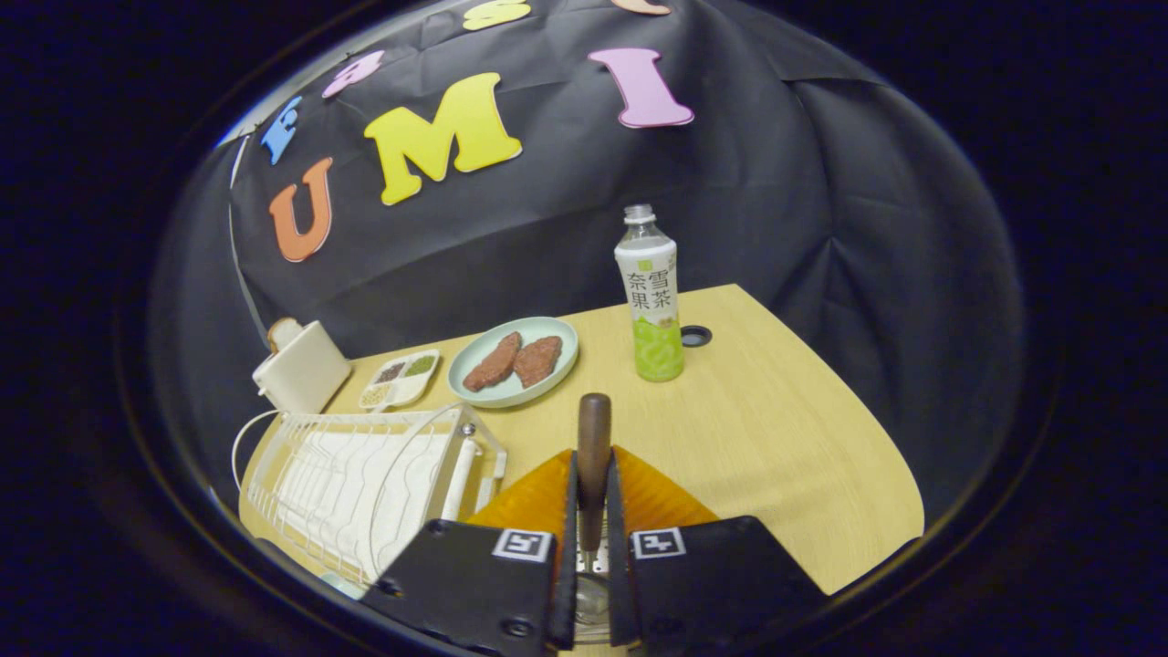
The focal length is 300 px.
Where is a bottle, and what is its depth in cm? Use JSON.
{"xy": [651, 297], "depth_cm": 26.0}
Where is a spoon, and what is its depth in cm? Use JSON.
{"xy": [593, 456], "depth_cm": 12.0}
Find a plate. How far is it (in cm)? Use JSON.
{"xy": [513, 360], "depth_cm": 40.2}
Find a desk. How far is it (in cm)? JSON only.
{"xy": [776, 429], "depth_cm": 23.2}
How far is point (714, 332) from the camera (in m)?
0.405
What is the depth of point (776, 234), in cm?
53.6
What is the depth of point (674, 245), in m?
0.243
